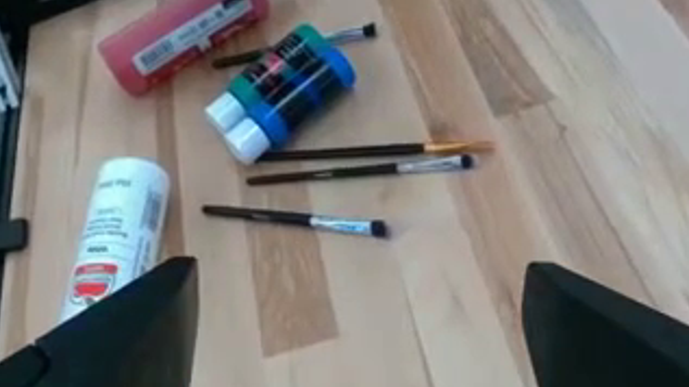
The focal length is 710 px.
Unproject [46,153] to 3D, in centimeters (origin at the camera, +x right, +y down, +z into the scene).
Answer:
(-24.3, -3.3, 55.6)

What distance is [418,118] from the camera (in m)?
0.483

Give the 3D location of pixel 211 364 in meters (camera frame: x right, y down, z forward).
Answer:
(-0.080, 0.102, 0.419)

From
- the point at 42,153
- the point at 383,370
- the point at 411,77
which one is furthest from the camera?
the point at 42,153

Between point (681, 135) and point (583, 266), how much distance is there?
4.10 inches

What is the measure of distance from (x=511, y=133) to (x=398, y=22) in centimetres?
13.8

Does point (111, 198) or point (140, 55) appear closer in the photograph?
point (111, 198)

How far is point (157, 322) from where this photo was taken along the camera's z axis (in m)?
0.082

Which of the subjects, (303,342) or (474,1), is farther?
(474,1)

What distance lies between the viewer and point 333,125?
0.497 metres

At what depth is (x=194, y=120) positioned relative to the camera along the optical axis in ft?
1.755

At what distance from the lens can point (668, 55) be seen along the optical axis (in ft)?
1.513

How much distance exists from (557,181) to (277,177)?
180 millimetres

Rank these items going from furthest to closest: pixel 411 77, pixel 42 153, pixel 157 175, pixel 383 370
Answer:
1. pixel 42 153
2. pixel 411 77
3. pixel 157 175
4. pixel 383 370

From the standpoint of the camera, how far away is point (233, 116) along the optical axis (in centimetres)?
49.0

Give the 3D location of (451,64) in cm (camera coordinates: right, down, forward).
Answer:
(7.4, -9.2, 50.1)

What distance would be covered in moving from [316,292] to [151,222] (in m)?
0.118

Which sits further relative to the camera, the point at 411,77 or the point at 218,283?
the point at 411,77

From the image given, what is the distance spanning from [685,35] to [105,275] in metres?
0.397

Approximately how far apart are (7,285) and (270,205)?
0.658 feet

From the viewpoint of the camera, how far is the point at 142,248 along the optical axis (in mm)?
436

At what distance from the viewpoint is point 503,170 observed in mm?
444

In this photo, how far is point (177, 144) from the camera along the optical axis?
0.525m
